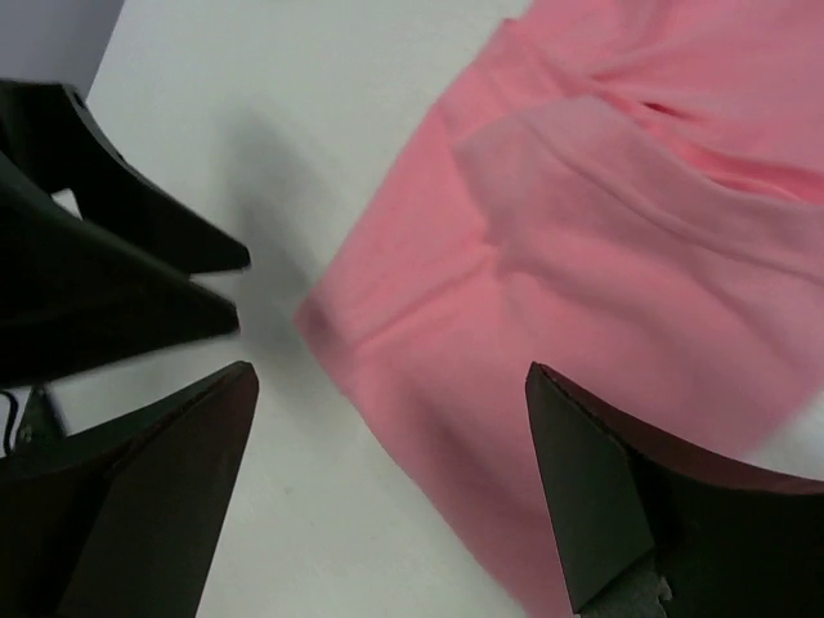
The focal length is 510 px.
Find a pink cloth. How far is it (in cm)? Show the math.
Pixel: (599, 213)
Endpoints: (463, 71), (779, 425)
Size in pixels = √((779 − 463)² + (425 − 71)²) = 475 px
Real size ≈ 21.3 cm
Distance = focal length × real size / size in pixels = 510 × 21.3 / 475 = 22.9 cm
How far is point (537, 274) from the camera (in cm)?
23.5
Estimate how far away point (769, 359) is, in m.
0.18
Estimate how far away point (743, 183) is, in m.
0.19
